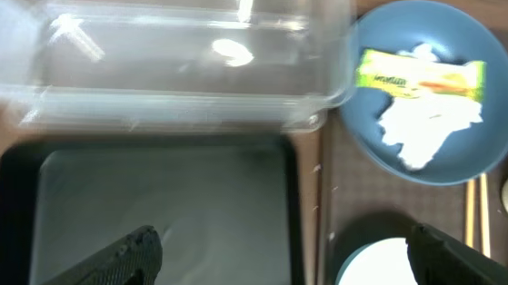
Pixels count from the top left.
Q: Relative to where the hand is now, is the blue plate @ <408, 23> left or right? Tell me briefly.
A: Confirmed: right.
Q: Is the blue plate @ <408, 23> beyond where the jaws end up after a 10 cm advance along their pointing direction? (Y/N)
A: Y
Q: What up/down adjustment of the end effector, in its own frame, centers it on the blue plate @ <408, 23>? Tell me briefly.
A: It's 4.0 cm up.
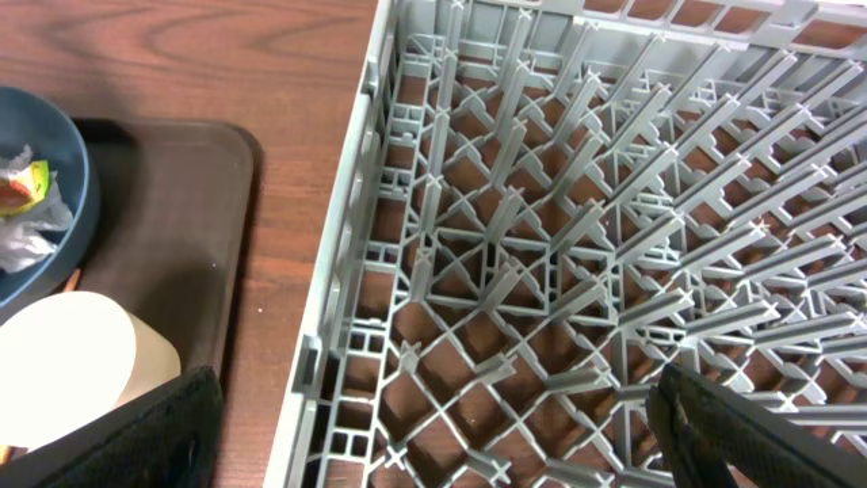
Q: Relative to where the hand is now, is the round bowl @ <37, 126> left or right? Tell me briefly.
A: Confirmed: left.
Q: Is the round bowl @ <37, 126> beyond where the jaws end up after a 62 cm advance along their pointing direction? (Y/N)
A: N
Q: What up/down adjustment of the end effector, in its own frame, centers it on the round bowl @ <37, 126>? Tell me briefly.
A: It's 1.2 cm up.
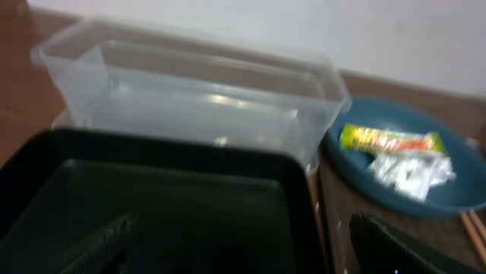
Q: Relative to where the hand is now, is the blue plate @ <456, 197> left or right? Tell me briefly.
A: Confirmed: right.
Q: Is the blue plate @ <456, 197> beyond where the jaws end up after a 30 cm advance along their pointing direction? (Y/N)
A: N
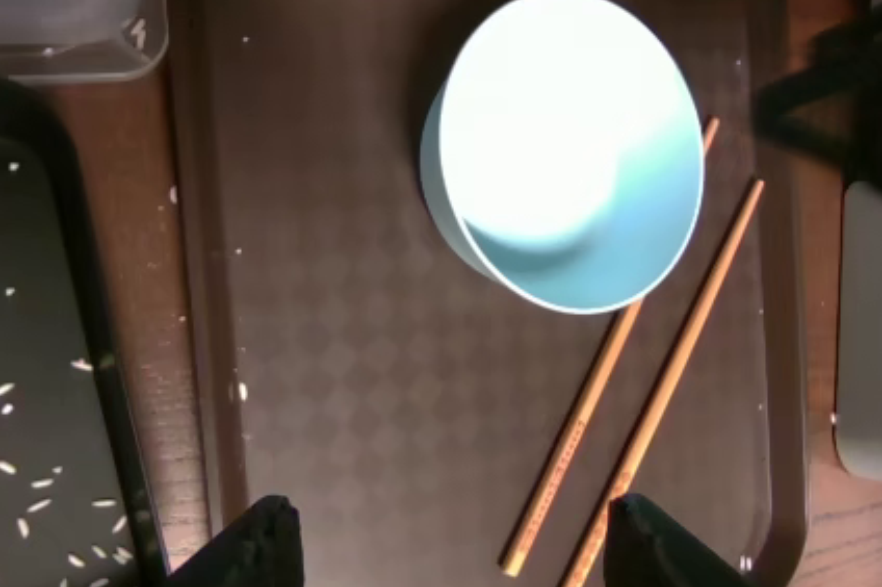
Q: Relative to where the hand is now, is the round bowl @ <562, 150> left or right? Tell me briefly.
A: Confirmed: right.
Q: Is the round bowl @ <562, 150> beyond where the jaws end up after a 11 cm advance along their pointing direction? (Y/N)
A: Y
